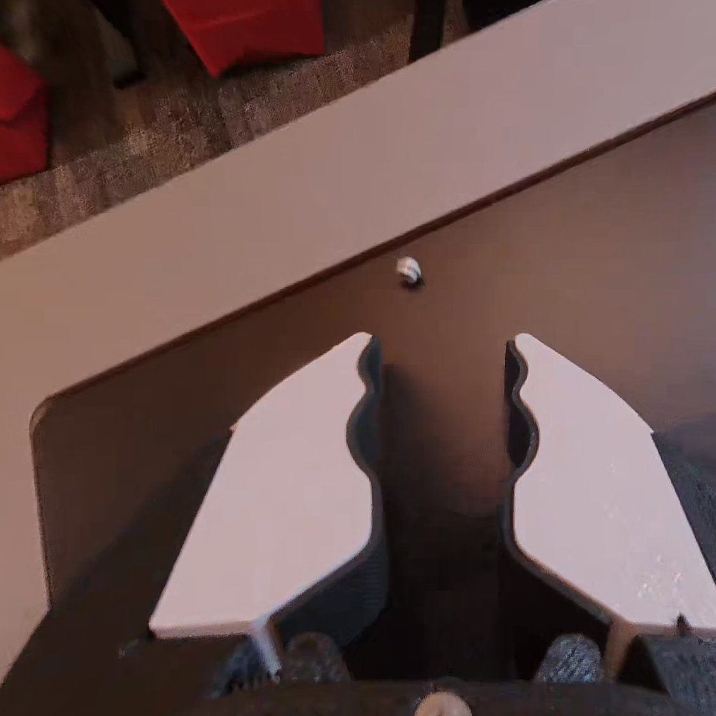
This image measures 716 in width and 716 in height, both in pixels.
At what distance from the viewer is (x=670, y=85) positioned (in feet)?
0.491

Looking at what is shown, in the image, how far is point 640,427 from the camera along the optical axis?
8.7 centimetres

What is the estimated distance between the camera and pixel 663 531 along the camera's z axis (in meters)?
0.067

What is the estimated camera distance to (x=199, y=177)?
0.202m

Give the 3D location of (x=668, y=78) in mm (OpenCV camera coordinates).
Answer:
(99, -89, 151)

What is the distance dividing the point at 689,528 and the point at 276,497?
0.063 metres

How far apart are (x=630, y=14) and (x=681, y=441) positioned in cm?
14.4

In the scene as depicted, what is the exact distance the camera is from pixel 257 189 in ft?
0.629

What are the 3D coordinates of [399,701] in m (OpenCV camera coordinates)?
(0.004, 0.035, 0.050)

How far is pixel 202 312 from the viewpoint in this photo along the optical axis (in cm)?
18.3

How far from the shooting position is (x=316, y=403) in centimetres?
10.3

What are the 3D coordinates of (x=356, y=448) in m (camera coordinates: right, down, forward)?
(0.000, 0.017, 0.094)

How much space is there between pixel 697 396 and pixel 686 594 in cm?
8.1

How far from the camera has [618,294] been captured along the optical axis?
13.7cm

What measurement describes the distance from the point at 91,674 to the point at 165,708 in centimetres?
1.0

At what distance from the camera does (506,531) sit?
72mm
